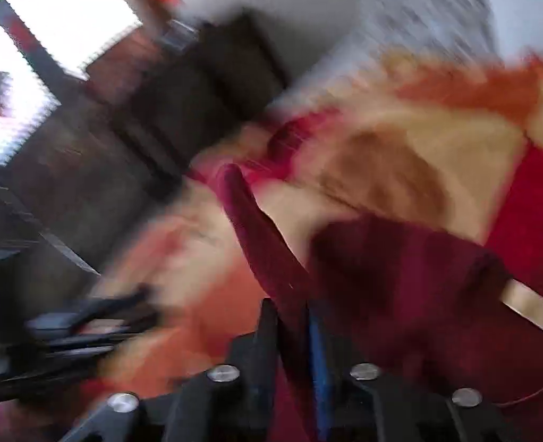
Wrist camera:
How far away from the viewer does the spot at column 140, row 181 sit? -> 235.8 cm
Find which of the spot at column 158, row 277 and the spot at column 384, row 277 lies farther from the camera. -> The spot at column 158, row 277
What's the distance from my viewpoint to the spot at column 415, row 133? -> 33.4 cm
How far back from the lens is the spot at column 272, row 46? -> 166.6 cm
